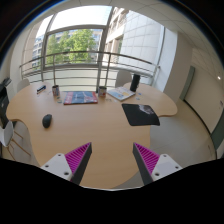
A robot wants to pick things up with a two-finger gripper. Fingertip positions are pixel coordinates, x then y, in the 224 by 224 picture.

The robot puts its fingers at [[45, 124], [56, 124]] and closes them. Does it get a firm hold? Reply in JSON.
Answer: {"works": false, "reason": "finger_hits_object"}

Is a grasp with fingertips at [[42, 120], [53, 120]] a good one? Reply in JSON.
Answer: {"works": true}

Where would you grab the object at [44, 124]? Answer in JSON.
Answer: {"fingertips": [[41, 125], [53, 120]]}

